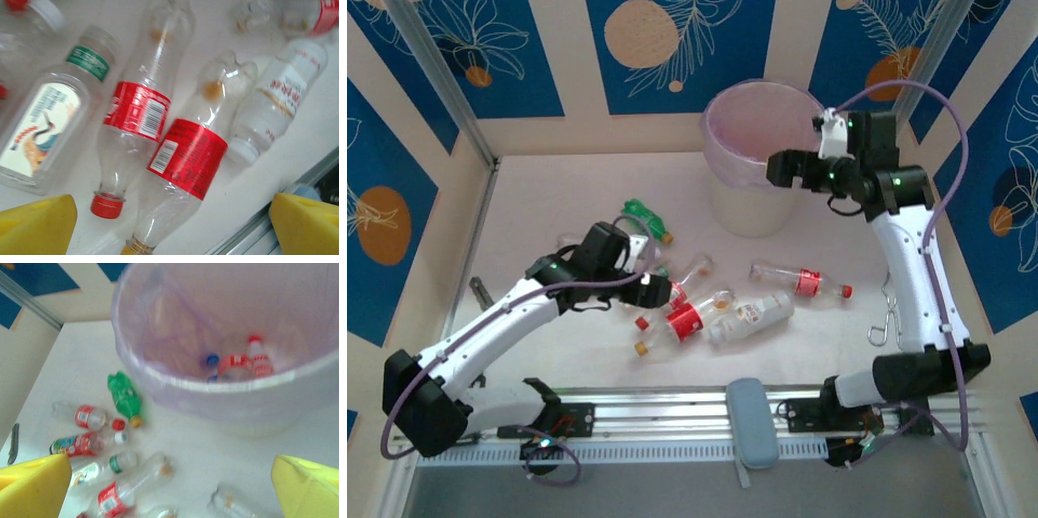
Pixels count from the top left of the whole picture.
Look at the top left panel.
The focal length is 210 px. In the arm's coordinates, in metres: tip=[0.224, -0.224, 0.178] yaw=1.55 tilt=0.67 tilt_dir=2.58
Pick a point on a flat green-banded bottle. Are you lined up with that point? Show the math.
Flat green-banded bottle: pixel (47, 127)
Going straight down, the gripper lands at: (126, 175)
Offset right in the image ≈ -0.067 m
Offset up in the image ≈ 0.044 m
Image right, in the arm's axes = (cos(yaw), sin(yaw)) = (cos(1.55), sin(1.55)) = (0.021, 1.000)
Image up, in the arm's axes = (-sin(yaw), cos(yaw)) = (-1.000, 0.021)
Move = offset right × image right + offset up × image up = -0.067 × (0.021, 1.000) + 0.044 × (-1.000, 0.021) = (-0.045, -0.066) m
Target = tip + move = (0.224, -0.224) + (-0.045, -0.066) = (0.179, -0.290) m
Length of the move = √((-0.045)² + (-0.066)²) = 0.080 m
Lined up (within 0.02 m)? 0.080 ≥ 0.02, so no
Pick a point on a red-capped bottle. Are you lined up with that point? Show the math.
Red-capped bottle: pixel (135, 122)
Going straight down, the gripper lands at: (126, 175)
Offset right in the image ≈ 0.003 m
Offset up in the image ≈ 0.050 m
Image right, in the arm's axes = (cos(yaw), sin(yaw)) = (cos(1.55), sin(1.55)) = (0.021, 1.000)
Image up, in the arm's axes = (-sin(yaw), cos(yaw)) = (-1.000, 0.021)
Move = offset right × image right + offset up × image up = 0.003 × (0.021, 1.000) + 0.050 × (-1.000, 0.021) = (-0.050, 0.004) m
Target = tip + move = (0.224, -0.224) + (-0.050, 0.004) = (0.174, -0.220) m
Length of the move = √((-0.050)² + 0.004²) = 0.050 m
Lined up (within 0.02 m)? 0.050 ≥ 0.02, so no
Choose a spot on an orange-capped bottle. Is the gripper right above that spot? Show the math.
Orange-capped bottle: pixel (185, 165)
Going straight down, the gripper lands at: (126, 175)
Offset right in the image ≈ 0.051 m
Offset up in the image ≈ 0.010 m
Image right, in the arm's axes = (cos(yaw), sin(yaw)) = (cos(1.55), sin(1.55)) = (0.021, 1.000)
Image up, in the arm's axes = (-sin(yaw), cos(yaw)) = (-1.000, 0.021)
Move = offset right × image right + offset up × image up = 0.051 × (0.021, 1.000) + 0.010 × (-1.000, 0.021) = (-0.009, 0.051) m
Target = tip + move = (0.224, -0.224) + (-0.009, 0.051) = (0.215, -0.173) m
Length of the move = √((-0.009)² + 0.051²) = 0.052 m
Lined up (within 0.02 m)? 0.052 ≥ 0.02, so no
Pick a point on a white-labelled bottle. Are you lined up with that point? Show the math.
White-labelled bottle: pixel (275, 101)
Going straight down, the gripper lands at: (126, 175)
Offset right in the image ≈ 0.177 m
Offset up in the image ≈ 0.083 m
Image right, in the arm's axes = (cos(yaw), sin(yaw)) = (cos(1.55), sin(1.55)) = (0.021, 1.000)
Image up, in the arm's axes = (-sin(yaw), cos(yaw)) = (-1.000, 0.021)
Move = offset right × image right + offset up × image up = 0.177 × (0.021, 1.000) + 0.083 × (-1.000, 0.021) = (-0.079, 0.179) m
Target = tip + move = (0.224, -0.224) + (-0.079, 0.179) = (0.145, -0.045) m
Length of the move = √((-0.079)² + 0.179²) = 0.196 m
Lined up (within 0.02 m)? 0.196 ≥ 0.02, so no
